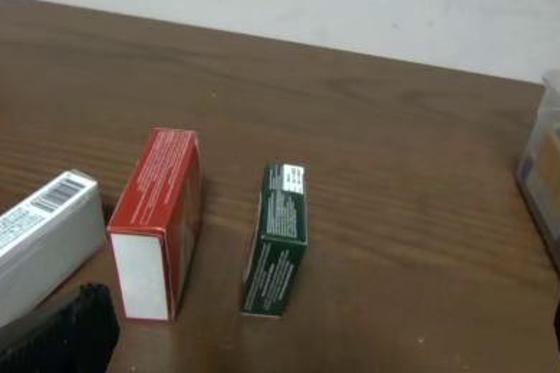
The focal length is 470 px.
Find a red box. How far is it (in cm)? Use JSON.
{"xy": [154, 227], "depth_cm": 22.2}
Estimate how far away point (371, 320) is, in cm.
27.9
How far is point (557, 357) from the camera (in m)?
0.274
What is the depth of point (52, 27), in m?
0.556
